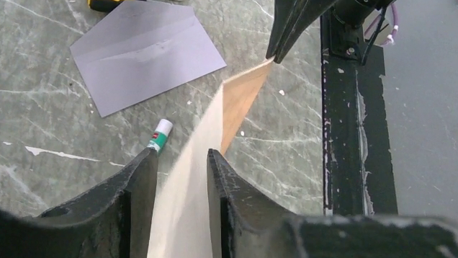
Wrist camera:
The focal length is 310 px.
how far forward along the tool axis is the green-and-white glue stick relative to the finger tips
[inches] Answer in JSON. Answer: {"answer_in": 7.3}
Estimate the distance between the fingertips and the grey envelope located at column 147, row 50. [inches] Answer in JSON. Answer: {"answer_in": 14.7}
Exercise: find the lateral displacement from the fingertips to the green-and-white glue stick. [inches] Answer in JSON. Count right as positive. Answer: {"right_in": -1.5}
